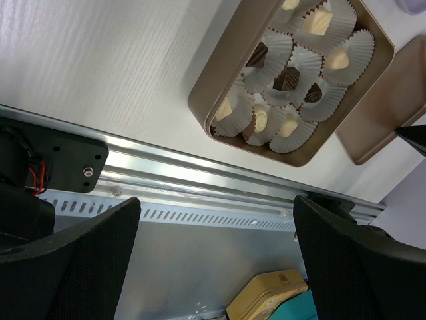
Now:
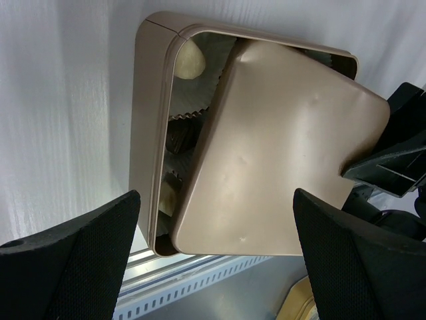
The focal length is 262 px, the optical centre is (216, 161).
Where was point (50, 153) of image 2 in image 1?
[168, 15]
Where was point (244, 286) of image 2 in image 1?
[221, 247]
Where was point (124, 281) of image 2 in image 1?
[147, 172]
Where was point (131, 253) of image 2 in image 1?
[165, 147]
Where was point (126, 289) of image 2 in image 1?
[143, 182]
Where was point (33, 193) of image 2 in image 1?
[140, 41]
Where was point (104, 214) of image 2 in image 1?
on the gripper
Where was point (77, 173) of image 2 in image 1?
[174, 44]
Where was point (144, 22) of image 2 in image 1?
out of view
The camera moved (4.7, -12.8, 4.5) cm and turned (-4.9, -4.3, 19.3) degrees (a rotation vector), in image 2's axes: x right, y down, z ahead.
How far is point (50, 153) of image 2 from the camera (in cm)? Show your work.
Same point in image 1: (168, 15)
Lens distortion: small
Without the rotation = (168, 15) rotated by (4.9, 4.3, -19.3) degrees = (135, 10)
Shift in y = 10 − 153 = -143 px
Pixels from centre = 10 − 161 = -151 px
Depth = (focal length × move down − pixels from centre × move ahead) ÷ shift = (262 × (-12.8) − (-151) × 4.5) ÷ (-143) = (-3353.6 − (-679.5)) ÷ (-143) = -2674.1 ÷ (-143) = 18.7 cm
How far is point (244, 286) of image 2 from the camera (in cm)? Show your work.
Same point in image 1: (221, 247)
Lens distortion: small
Without the rotation = (221, 247) rotated by (4.9, 4.3, -19.3) degrees = (264, 214)
Shift in y = 214 − 286 = -72 px
Pixels from centre = 214 − 161 = 53 px
Depth = (focal length × move down − pixels from centre × move ahead) ÷ shift = (262 × (-12.8) − 53 × 4.5) ÷ (-72) = (-3353.6 − 238.5) ÷ (-72) = -3592.1 ÷ (-72) = 49.9 cm
